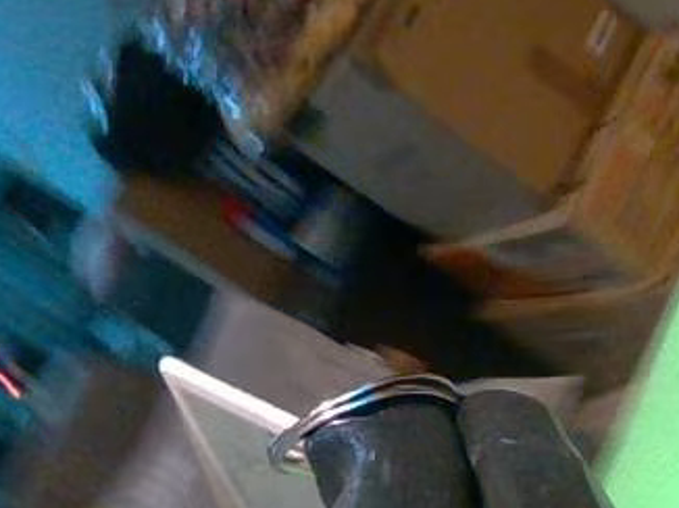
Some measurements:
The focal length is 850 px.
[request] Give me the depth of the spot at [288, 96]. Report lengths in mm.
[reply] 1251
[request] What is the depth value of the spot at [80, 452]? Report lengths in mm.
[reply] 970
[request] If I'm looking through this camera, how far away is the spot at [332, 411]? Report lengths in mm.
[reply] 93
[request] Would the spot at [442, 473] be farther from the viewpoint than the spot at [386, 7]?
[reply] Nope
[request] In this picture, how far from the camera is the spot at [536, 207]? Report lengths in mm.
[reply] 1162
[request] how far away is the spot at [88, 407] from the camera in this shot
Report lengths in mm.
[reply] 1002
